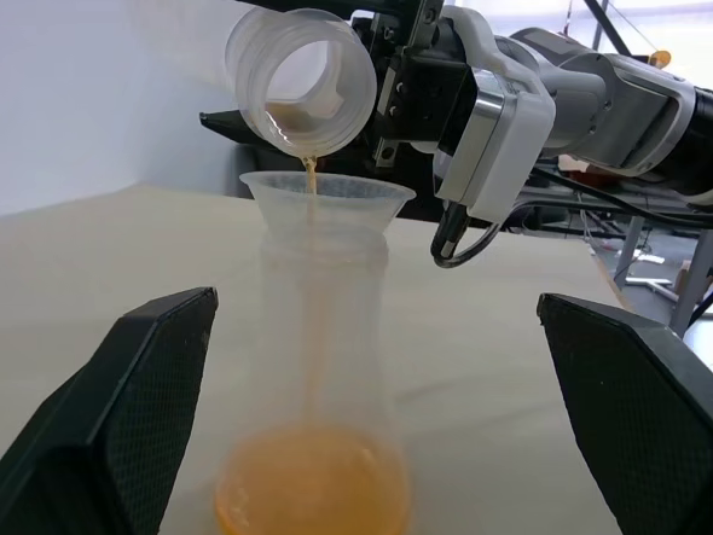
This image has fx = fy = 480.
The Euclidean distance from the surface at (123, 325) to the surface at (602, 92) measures 10.2 in.
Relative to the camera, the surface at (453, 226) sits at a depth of 8.0 in.
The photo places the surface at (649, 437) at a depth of 2.6 in.
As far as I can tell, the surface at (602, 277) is 23.4 in from the camera.
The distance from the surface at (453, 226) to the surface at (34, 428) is 6.8 in.
